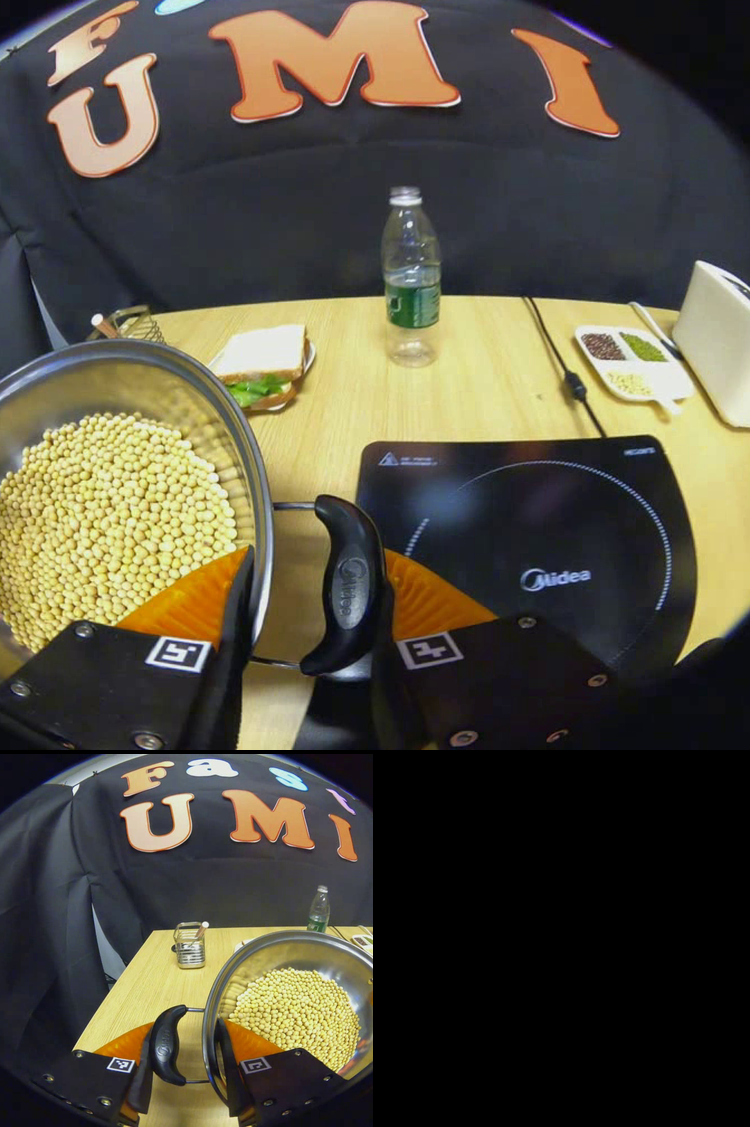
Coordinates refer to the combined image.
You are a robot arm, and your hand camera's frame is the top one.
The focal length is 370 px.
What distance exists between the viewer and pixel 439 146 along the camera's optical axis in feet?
1.515

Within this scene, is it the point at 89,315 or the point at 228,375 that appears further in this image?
the point at 89,315

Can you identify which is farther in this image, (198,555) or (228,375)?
(228,375)

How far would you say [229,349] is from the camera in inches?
17.09

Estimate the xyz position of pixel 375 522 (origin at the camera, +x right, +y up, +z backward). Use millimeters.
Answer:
(4, -112, -225)

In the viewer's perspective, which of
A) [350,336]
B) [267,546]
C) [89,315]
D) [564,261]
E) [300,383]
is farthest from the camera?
[89,315]

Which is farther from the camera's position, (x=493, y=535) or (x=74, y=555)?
(x=493, y=535)

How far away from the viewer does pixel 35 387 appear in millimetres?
165

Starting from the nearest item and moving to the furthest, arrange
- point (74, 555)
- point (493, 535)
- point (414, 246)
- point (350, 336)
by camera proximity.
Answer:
point (74, 555) < point (493, 535) < point (414, 246) < point (350, 336)

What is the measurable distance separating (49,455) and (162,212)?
60.8 centimetres

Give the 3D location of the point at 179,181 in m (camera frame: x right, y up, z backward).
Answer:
(-0.336, 0.421, -0.506)

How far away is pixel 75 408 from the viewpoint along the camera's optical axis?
0.613 feet

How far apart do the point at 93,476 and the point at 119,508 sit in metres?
0.035

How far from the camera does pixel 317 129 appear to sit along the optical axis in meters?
0.449

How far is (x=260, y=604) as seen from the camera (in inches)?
3.49

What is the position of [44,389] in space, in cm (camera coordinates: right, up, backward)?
(-22.3, -0.8, -16.9)

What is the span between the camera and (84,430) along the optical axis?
0.615 feet

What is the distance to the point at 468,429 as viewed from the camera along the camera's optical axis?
35.5cm

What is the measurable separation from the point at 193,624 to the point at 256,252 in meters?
0.682

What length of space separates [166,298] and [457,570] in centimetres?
81.7

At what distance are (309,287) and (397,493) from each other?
0.545m

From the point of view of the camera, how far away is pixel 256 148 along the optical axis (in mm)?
471

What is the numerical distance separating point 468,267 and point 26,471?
2.289 ft
